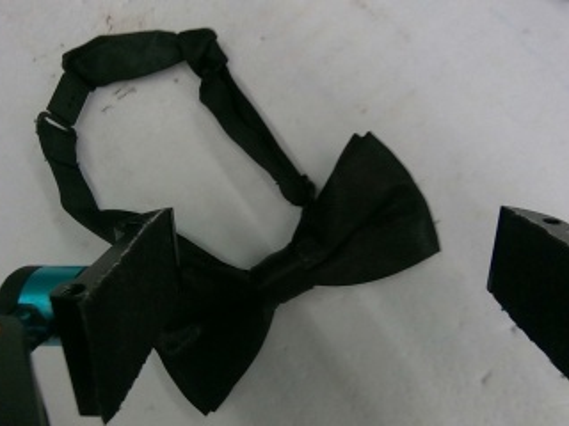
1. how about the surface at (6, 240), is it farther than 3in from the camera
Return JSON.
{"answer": true}
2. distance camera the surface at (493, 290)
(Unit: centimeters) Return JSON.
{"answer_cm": 9.6}
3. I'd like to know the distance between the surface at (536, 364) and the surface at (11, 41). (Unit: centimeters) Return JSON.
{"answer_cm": 23.4}
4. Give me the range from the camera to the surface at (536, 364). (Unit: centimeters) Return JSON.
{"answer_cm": 12.4}
